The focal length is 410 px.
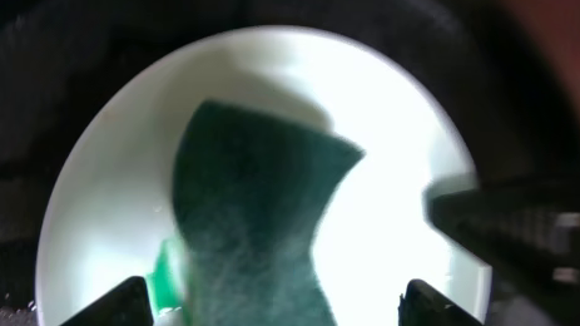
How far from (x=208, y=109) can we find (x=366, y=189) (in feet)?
0.267

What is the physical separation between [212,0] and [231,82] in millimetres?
36

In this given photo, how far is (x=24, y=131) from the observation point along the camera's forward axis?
14.5 cm

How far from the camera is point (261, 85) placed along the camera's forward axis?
175 millimetres

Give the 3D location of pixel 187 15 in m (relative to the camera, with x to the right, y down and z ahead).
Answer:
(-0.043, -0.062, 0.168)

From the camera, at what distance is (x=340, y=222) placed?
0.616 feet

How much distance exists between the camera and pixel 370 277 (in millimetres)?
191

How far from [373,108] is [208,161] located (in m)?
0.079

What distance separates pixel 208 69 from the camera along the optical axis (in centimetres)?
16.5

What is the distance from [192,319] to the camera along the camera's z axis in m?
0.162

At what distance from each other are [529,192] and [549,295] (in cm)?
3.9

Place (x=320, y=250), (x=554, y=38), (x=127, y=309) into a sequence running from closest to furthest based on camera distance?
(x=127, y=309), (x=320, y=250), (x=554, y=38)

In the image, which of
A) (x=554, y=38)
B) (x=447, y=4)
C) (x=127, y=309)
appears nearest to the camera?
(x=127, y=309)

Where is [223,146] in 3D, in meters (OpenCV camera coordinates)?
(-0.028, -0.007, 0.171)

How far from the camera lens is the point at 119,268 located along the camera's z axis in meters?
0.153

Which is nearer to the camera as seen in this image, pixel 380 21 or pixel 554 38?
pixel 380 21

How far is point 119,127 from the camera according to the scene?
0.150 meters

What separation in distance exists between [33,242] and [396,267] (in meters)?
0.154

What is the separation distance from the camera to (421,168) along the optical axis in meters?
0.197

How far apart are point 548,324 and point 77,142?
9.68 inches

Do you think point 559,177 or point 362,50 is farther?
point 362,50

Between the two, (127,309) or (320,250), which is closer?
(127,309)

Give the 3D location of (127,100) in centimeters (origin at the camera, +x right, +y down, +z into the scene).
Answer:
(-6.1, -2.3, 15.0)
